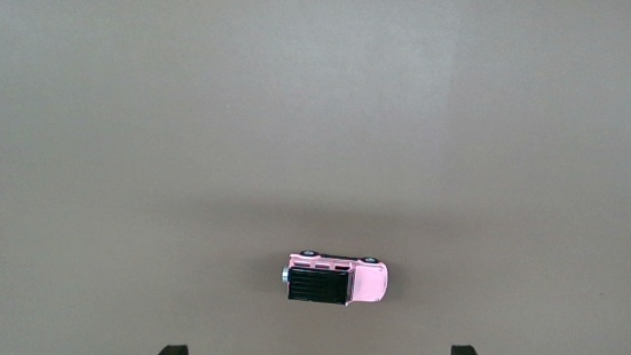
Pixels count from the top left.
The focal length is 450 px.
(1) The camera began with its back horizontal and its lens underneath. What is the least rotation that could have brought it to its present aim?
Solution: 9 deg
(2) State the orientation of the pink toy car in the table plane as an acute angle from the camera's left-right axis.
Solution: 5 deg
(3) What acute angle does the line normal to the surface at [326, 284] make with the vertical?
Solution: 1 deg
